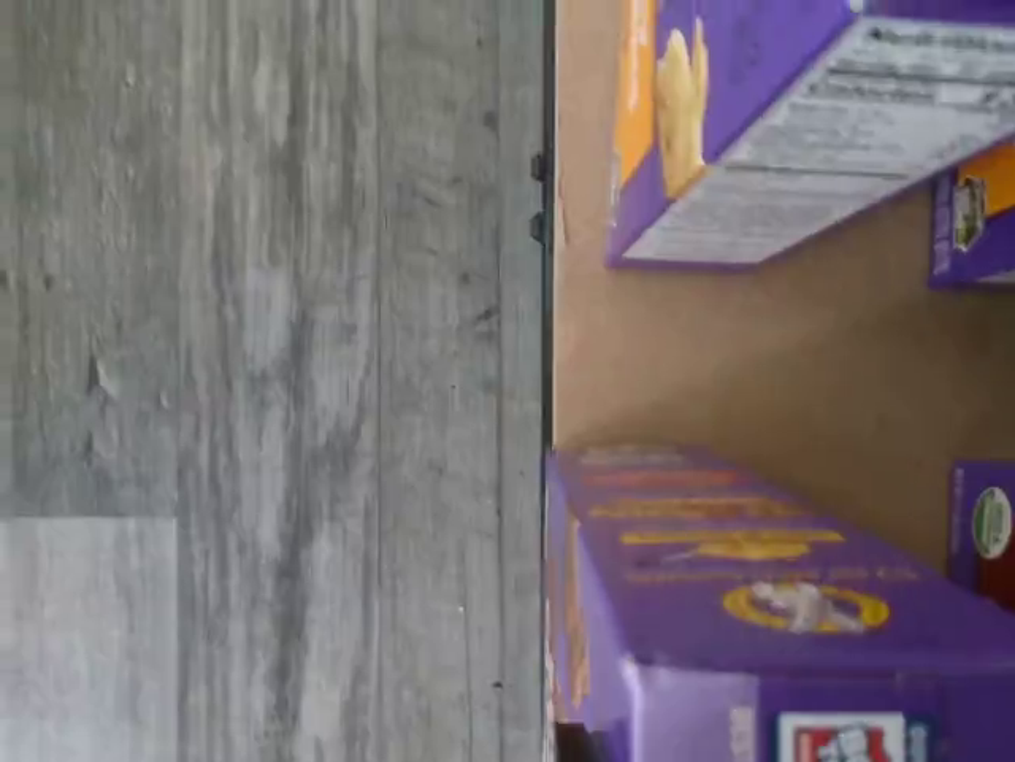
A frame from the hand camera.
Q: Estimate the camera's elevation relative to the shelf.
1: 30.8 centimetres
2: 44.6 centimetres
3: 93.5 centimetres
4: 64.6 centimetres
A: 1: 30.8 centimetres
